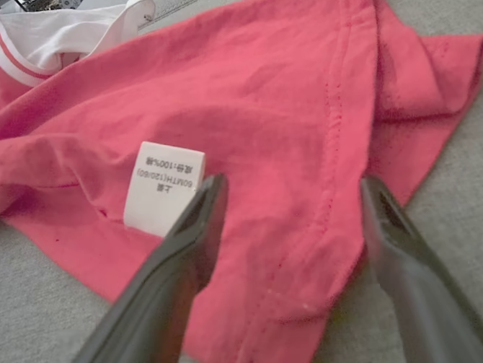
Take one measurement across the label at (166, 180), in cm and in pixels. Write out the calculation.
Physical size ≈ 3.1 cm
Endpoints: (152, 235), (175, 147)
Apparent size = sqrt((175 - 152)^2 + (235 - 147)^2) = 91 px
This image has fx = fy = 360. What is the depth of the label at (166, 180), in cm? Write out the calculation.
Depth = focal length * physical size / apparent size = 360 * 3.1 / 91 = 12.3 cm
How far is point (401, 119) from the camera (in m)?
0.12
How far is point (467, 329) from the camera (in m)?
0.06
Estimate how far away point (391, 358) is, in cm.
8.5
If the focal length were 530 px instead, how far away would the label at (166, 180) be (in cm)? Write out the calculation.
Depth = focal length * physical size / apparent size = 530 * 3.1 / 91 = 18.1 cm
